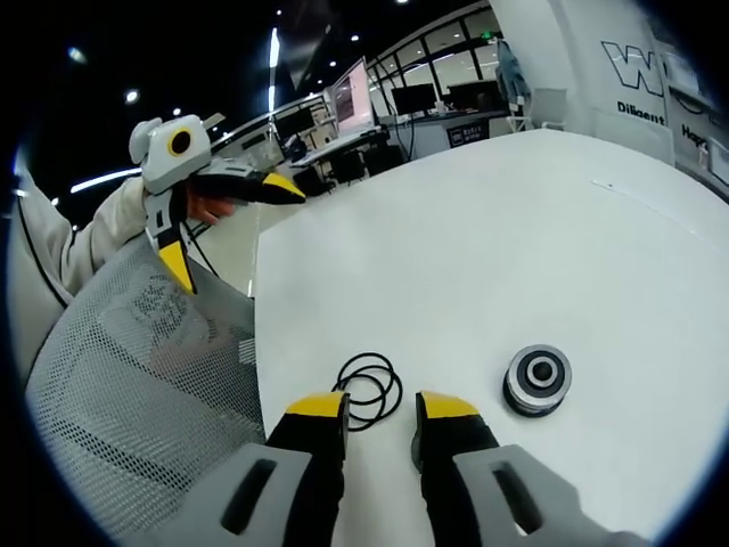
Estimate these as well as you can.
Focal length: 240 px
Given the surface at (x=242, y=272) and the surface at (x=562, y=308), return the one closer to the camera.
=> The surface at (x=562, y=308)
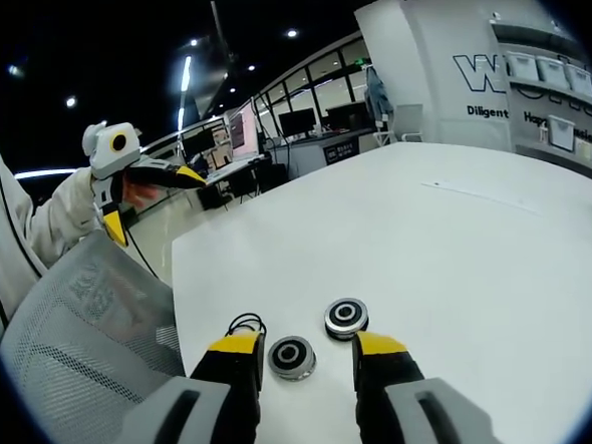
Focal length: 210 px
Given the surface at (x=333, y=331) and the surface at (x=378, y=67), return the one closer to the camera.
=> The surface at (x=333, y=331)
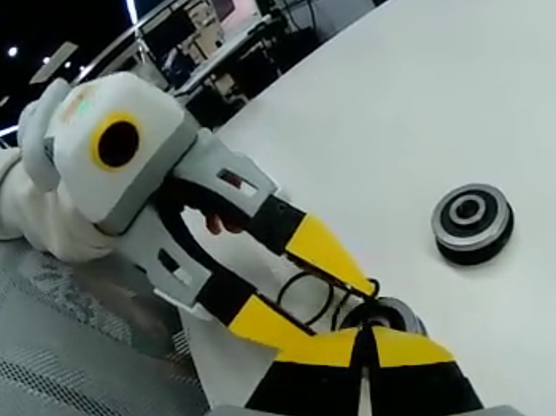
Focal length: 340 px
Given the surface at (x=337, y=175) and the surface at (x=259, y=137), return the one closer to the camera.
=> The surface at (x=337, y=175)
